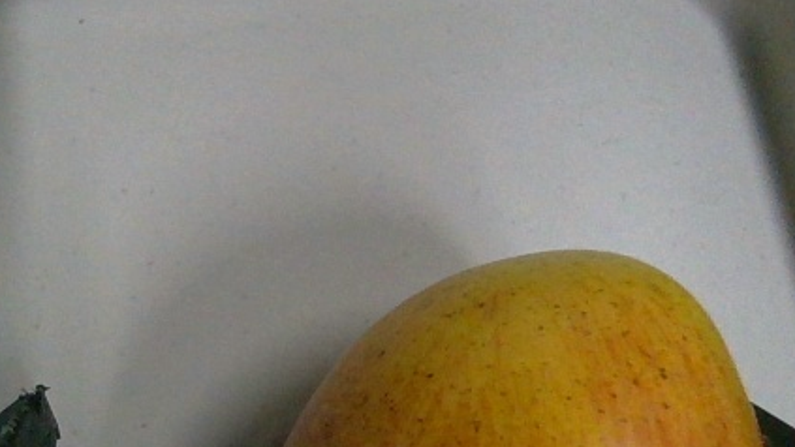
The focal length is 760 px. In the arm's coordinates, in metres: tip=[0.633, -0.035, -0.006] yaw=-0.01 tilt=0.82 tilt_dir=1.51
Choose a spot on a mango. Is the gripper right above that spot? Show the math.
Mango: at (427, 432)
Going straight down, the gripper lands at: (358, 423)
Error right in the picture ≈ 0.002 m
Error up in the picture ≈ -0.003 m
Picture right, in the arm's axes = (cos(yaw), sin(yaw)) = (cos(-0.01), sin(-0.01)) = (1.000, -0.010)
Picture up, in the arm's axes = (-sin(yaw), cos(yaw)) = (0.010, 1.000)
Move = error right × picture right + error up × picture up = 0.002 × (1.000, -0.010) + (-0.003) × (0.010, 1.000) = (0.002, -0.003) m
New position = tip + move = (0.633, -0.035) + (0.002, -0.003) = (0.635, -0.038) m
Distance to move = √(0.002² + (-0.003)²) = 0.004 m
Lined up (within 0.02 m)? 0.004 < 0.02, so yes
